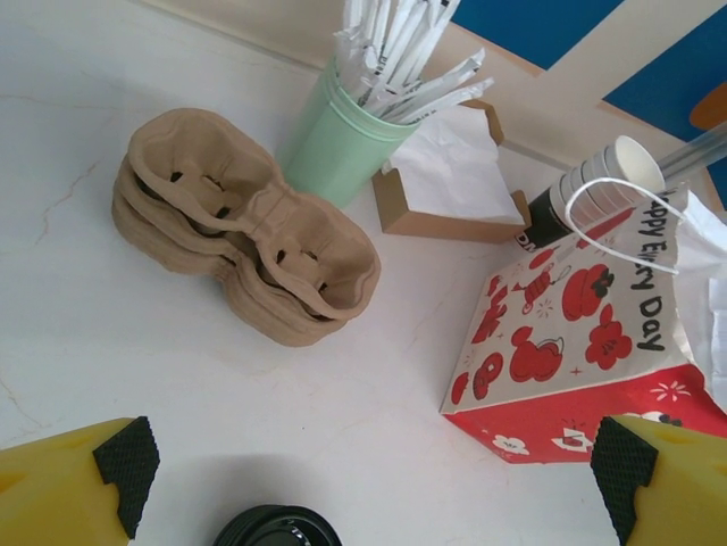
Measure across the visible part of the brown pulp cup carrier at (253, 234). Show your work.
Actual span ~ 20.5 cm
Endpoints: (129, 146), (360, 311)
Span in the image = sqrt((360 - 129)**2 + (311 - 146)**2) = 284 px
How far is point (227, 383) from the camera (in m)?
0.394
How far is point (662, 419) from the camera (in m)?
0.329
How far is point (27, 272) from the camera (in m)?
0.353
